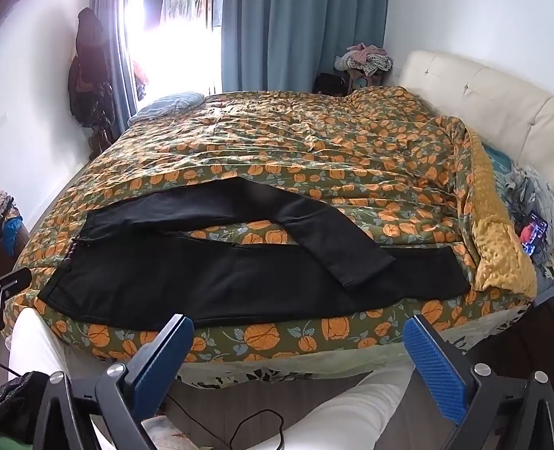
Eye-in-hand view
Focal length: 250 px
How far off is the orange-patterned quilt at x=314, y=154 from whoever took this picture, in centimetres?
87.4 centimetres
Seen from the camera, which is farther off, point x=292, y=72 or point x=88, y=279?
point x=292, y=72
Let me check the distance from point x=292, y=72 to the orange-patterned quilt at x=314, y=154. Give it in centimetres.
181.7 centimetres
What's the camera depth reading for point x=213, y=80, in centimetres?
258.7 centimetres
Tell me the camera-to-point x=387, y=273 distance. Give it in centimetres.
43.1 centimetres
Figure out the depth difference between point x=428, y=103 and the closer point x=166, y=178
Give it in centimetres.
41.0 centimetres
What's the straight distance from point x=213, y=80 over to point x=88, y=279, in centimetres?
290.0 centimetres
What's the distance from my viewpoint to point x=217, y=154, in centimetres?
85.3 centimetres
